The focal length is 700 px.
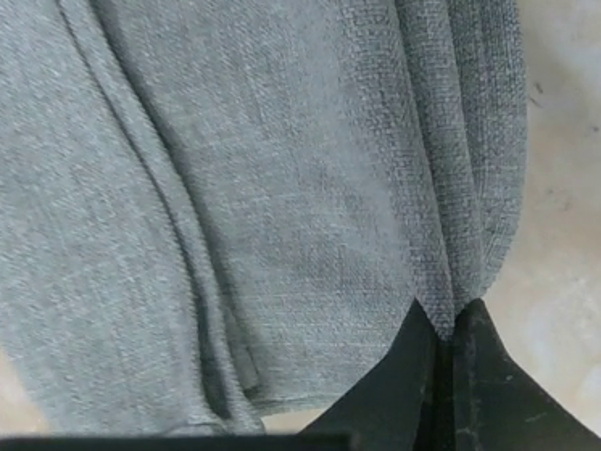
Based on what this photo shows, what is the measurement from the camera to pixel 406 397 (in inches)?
3.55

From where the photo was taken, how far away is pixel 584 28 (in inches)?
6.40

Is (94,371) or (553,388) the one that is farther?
(94,371)

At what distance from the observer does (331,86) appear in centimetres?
16.5

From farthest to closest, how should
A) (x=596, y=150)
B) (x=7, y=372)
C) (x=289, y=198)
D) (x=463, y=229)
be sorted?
1. (x=7, y=372)
2. (x=289, y=198)
3. (x=596, y=150)
4. (x=463, y=229)

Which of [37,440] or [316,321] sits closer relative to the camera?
[37,440]

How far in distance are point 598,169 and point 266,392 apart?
0.12m

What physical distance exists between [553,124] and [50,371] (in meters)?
0.16

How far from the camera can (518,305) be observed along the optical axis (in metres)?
0.19

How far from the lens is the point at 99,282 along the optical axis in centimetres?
20.9

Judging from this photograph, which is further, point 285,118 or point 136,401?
point 136,401

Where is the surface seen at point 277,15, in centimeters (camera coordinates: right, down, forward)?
(-0.5, -5.2, 17.6)

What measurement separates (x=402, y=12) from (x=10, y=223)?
126mm

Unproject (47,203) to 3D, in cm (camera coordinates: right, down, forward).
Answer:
(-6.6, -0.6, 20.6)

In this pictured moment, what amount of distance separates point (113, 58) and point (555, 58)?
0.366 ft

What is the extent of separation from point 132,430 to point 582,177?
0.501ft

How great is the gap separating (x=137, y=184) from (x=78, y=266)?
30 millimetres

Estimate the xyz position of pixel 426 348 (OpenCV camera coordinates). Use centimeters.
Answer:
(2.0, 2.0, 10.9)

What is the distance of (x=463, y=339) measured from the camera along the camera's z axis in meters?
0.11

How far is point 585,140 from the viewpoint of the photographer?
171mm

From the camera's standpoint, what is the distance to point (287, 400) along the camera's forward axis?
8.34 inches

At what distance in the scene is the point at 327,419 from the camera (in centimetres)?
8.5

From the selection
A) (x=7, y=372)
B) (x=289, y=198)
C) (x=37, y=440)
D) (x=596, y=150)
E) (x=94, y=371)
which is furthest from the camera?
(x=7, y=372)
